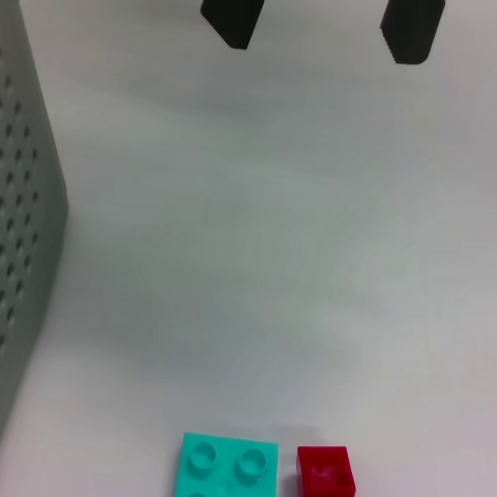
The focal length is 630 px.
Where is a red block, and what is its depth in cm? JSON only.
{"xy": [324, 466], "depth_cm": 19.7}
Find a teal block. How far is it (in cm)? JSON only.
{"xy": [221, 466], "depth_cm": 20.1}
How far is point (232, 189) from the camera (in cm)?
27.8
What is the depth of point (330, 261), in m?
0.25
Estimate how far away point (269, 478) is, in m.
0.20
